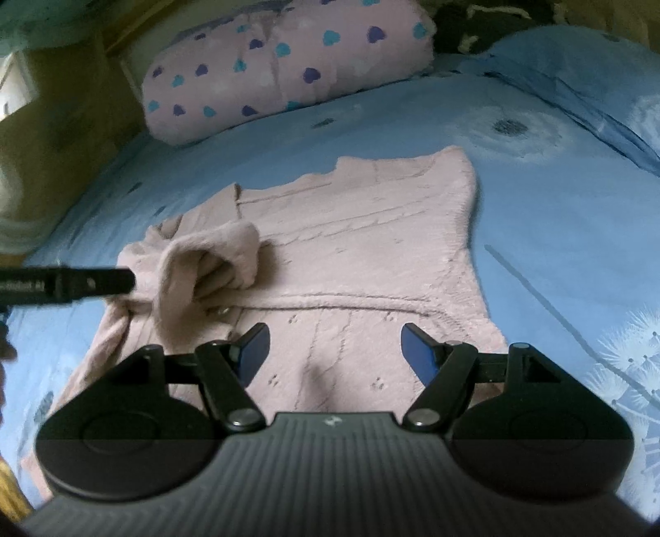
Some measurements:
> What is the distance between the camera and pixel 137,113, in inches?
49.7 inches.
> Say how much deeper pixel 169,239 sits than the blue dandelion-print bedsheet at 557,207. I need it in inches.
7.0 inches.
> is the camera less than 5 inches away from the sleeve at 206,264
No.
> From the camera's point of view, how much farther is pixel 446,222 than pixel 533,414, in inches?
6.7 inches.
> I want to know how far pixel 466,185 is from the camera. I need it in inches.
9.5 inches.
> Please estimate how far the sleeve at 206,264 lies from pixel 466,185. I need it in inches.
8.8 inches.
> please estimate depth for pixel 555,252
I need it in inches.
7.3 inches.
> From the viewpoint of this shot, is pixel 352,354 under 6 inches away?
No.
